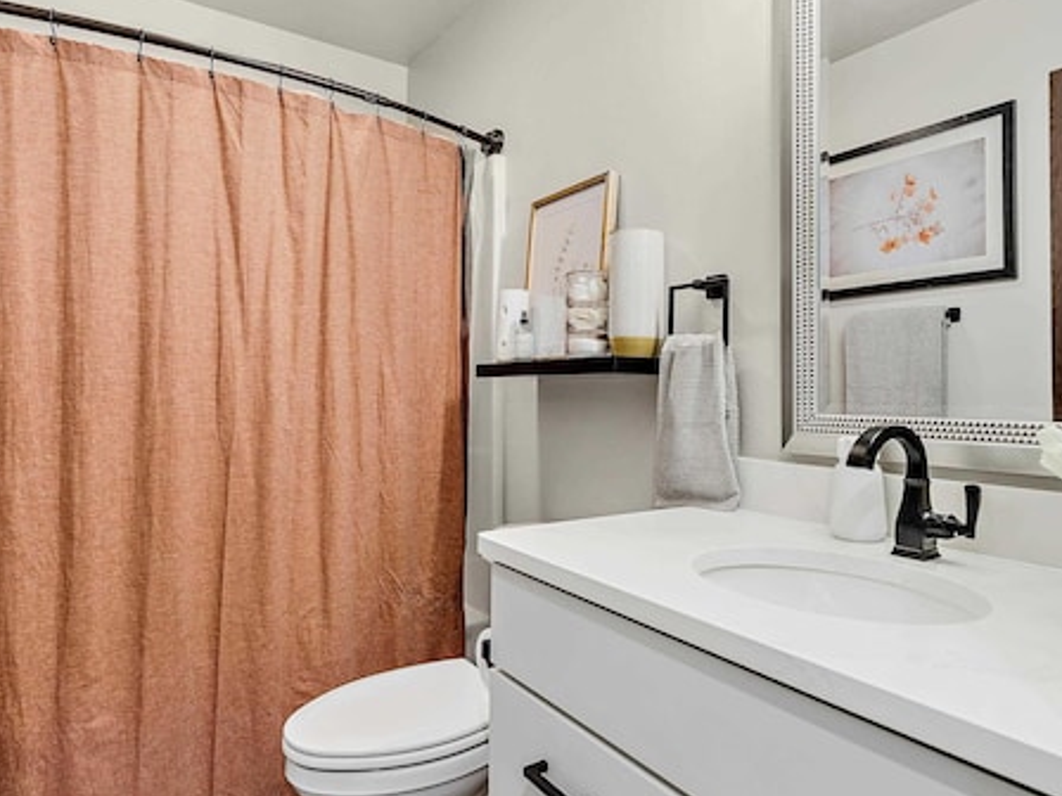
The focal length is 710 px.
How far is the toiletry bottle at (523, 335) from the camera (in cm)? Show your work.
Edge pixels: (524, 311), (522, 358)
Actual size: about 11.9 cm
Size in the image = sqrt((524 - 522)^2 + (358 - 311)^2) = 47 px
Distance = focal length * actual size / size in the image = 710 * 11.9 / 47 = 179.8 cm
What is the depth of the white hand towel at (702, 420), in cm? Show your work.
Edge pixels: (697, 333), (697, 506)
Actual size: about 33.1 cm
Size in the image = 506 - 333 = 173 px
Distance = focal length * actual size / size in the image = 710 * 33.1 / 173 = 135.8 cm
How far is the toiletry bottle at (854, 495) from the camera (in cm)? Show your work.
Edge pixels: (851, 436), (851, 542)
Actual size: about 16.3 cm
Size in the image = 542 - 436 = 106 px
Distance = focal length * actual size / size in the image = 710 * 16.3 / 106 = 109.2 cm
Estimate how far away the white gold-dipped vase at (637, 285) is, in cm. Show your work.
Edge pixels: (637, 228), (637, 358)
Actual size: about 28.0 cm
Size in the image = 358 - 228 = 130 px
Distance = focal length * actual size / size in the image = 710 * 28.0 / 130 = 152.9 cm
